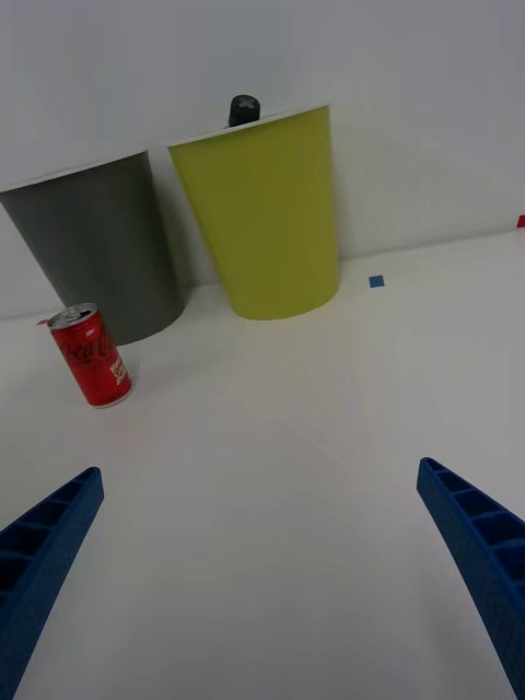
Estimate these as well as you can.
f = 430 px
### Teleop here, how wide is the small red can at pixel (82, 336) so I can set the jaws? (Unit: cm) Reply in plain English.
The width across the small red can at pixel (82, 336) works out to 5.0 cm.

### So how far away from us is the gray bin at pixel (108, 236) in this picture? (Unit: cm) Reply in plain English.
In camera coordinates, the gray bin at pixel (108, 236) has a depth of 52.1 cm.

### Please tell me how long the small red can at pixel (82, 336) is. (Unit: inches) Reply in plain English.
At its longest, the small red can at pixel (82, 336) measures roughly 4.4 in.

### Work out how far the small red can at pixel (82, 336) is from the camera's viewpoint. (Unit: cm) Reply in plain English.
Measured from the camera, the small red can at pixel (82, 336) is 42.4 cm away.

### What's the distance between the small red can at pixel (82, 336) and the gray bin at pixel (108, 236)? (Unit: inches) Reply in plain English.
The real-world distance between the small red can at pixel (82, 336) and the gray bin at pixel (108, 236) is approximately 6.2 in.

